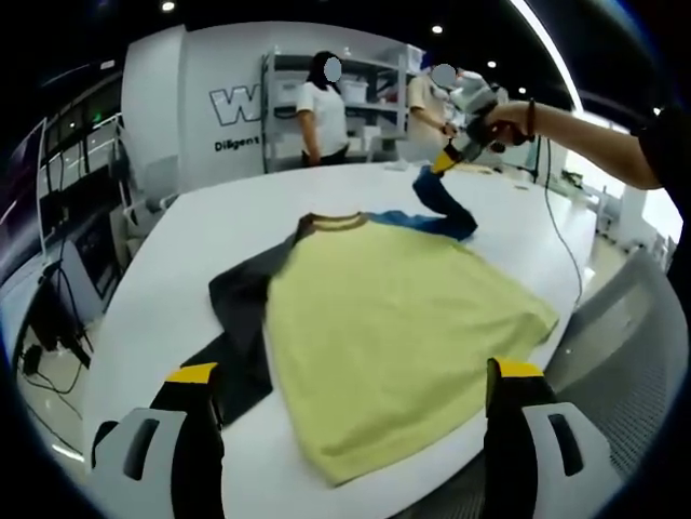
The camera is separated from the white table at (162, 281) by 29.1 cm.
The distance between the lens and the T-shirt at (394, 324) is 23.6 cm.
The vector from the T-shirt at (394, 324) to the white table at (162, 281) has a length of 37.1 cm.
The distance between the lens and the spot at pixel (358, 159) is 218.6 cm.
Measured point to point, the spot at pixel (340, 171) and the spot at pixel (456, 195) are 53.9 cm apart.
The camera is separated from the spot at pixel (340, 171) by 101.0 cm.
